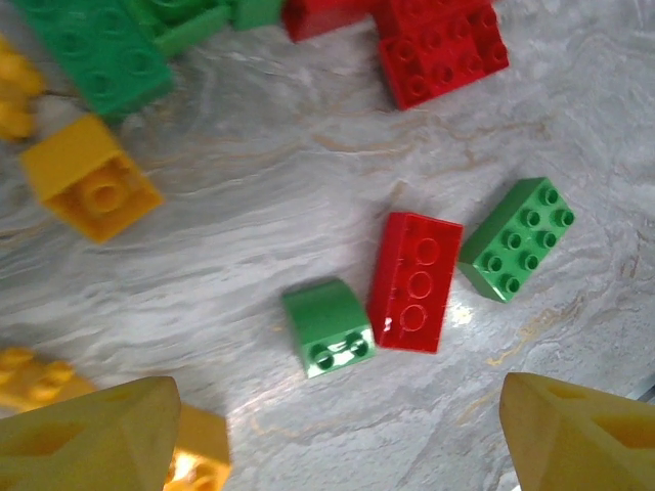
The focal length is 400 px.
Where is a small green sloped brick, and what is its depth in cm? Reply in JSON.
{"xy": [328, 327], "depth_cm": 17.2}
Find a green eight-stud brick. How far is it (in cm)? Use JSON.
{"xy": [518, 238], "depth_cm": 20.5}
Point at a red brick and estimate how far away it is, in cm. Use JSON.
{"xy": [415, 281], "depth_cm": 19.3}
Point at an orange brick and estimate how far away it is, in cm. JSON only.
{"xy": [91, 176], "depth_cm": 14.4}
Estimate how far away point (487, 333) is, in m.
0.23
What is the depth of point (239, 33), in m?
0.18
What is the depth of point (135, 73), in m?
0.15
